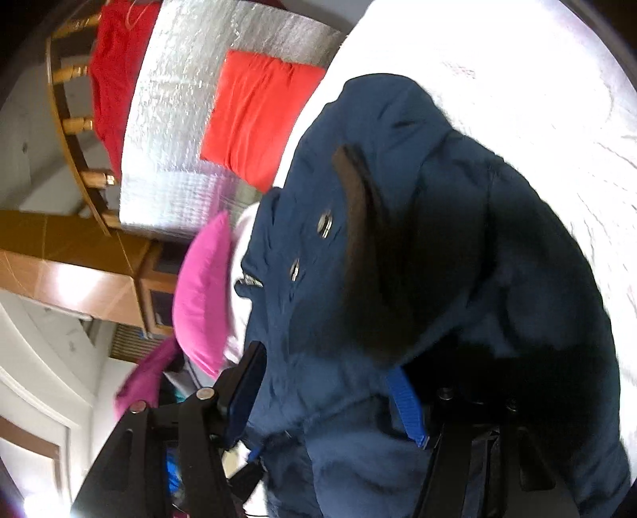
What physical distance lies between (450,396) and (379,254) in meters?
0.058

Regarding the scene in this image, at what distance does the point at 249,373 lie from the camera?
0.296 feet

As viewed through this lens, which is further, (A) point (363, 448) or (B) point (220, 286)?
(B) point (220, 286)

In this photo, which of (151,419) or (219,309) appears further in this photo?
(219,309)

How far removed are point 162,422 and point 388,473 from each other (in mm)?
105

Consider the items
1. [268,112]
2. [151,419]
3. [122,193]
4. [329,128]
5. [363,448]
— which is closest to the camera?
[151,419]

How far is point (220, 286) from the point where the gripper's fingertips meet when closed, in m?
0.479

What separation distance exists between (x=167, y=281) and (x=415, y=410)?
3.309 ft

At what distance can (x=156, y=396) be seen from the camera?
0.654m

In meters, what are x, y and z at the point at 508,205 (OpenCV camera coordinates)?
(0.060, -0.024, 0.059)

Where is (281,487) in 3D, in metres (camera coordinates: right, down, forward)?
(-0.049, 0.248, 0.214)

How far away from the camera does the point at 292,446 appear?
216mm

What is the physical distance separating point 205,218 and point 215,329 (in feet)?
1.868

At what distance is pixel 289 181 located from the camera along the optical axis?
239mm

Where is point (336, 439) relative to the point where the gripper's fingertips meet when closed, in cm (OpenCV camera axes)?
(0.8, 6.7, 0.8)

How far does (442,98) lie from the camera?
0.114m

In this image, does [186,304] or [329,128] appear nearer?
[329,128]

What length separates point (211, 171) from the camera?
2.538 ft

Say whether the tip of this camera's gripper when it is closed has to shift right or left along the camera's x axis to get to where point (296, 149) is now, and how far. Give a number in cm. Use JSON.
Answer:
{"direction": "left", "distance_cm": 2.7}

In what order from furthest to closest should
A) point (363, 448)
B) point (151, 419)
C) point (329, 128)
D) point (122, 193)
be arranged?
1. point (122, 193)
2. point (329, 128)
3. point (363, 448)
4. point (151, 419)

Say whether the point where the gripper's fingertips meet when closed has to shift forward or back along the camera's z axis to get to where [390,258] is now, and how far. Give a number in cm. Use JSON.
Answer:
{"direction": "back", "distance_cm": 4.0}

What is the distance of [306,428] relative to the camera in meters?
0.181

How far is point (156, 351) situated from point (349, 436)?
3.442 ft

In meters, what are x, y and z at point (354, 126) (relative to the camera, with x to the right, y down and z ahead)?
(0.019, -0.092, 0.125)

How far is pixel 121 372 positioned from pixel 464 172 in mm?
4796

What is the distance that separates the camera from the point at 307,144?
19.7cm

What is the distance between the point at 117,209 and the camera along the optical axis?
2.571 ft
